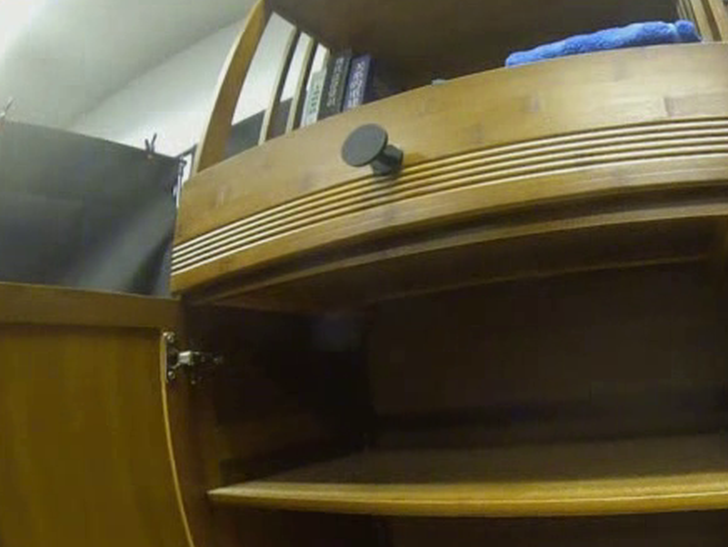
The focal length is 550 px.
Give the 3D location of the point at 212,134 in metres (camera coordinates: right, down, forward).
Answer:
(-0.222, -0.218, 0.689)

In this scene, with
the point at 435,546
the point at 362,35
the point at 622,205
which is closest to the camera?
the point at 622,205

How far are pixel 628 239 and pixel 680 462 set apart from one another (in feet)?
0.76

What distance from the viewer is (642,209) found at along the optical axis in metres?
0.35

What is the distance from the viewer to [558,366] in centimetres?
69.0

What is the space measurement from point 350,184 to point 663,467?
1.310ft

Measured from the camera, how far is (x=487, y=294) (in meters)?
0.77

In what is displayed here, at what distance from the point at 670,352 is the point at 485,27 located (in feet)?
2.24

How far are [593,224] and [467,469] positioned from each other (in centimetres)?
30.5

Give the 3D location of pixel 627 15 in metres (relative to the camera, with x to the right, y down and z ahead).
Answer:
(0.355, -0.514, 0.725)

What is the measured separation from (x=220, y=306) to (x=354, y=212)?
0.806 ft

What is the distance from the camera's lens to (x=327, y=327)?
790 mm

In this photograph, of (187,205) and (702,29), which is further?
(187,205)

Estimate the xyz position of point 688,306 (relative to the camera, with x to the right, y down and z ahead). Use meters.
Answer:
(0.422, 0.035, 0.608)

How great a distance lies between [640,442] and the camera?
50.1 centimetres

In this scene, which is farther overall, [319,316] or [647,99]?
[319,316]

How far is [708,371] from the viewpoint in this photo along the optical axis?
0.57 meters

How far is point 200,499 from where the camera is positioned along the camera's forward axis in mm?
530

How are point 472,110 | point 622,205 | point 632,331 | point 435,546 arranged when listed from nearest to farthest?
point 622,205
point 472,110
point 632,331
point 435,546

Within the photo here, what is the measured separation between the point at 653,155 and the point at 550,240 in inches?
4.73

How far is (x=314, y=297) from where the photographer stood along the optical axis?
0.65 metres

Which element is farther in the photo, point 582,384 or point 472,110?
point 582,384

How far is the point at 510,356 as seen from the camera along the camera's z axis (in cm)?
73.2
